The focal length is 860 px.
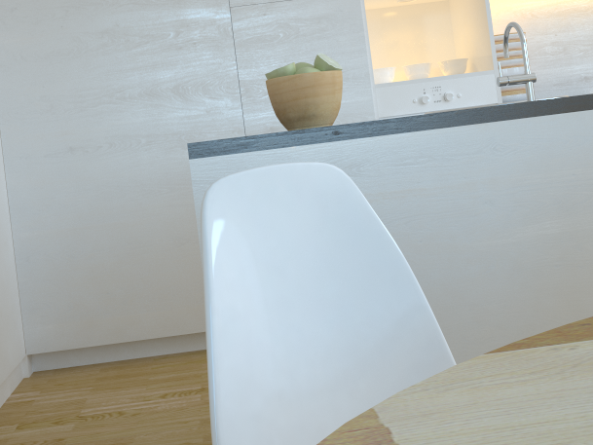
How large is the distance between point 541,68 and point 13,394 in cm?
308

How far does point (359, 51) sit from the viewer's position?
3920 mm

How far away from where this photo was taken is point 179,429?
298 centimetres

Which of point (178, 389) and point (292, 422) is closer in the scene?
point (292, 422)

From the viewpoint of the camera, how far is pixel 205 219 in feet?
3.85

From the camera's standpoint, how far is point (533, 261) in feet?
7.26

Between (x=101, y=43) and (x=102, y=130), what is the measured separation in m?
0.40

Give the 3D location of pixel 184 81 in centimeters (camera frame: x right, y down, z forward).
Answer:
(-51, -64, 385)

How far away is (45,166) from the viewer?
3.82 metres

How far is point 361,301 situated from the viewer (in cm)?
129

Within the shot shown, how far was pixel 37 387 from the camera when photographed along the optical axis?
146 inches

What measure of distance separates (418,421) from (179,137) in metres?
3.32

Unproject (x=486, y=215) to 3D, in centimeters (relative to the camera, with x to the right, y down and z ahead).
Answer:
(47, -2, 219)

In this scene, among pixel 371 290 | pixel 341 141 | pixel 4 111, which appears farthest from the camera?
pixel 4 111

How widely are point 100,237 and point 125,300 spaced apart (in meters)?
0.31

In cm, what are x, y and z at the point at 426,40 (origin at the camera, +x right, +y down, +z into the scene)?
(68, -96, 453)

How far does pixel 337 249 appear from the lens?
130 centimetres

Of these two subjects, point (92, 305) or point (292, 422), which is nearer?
point (292, 422)

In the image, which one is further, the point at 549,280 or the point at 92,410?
the point at 92,410

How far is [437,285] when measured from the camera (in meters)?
2.19

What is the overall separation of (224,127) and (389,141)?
184 cm

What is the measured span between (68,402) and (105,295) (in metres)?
0.60

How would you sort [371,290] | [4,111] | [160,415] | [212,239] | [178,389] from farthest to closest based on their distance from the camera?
[4,111]
[178,389]
[160,415]
[371,290]
[212,239]
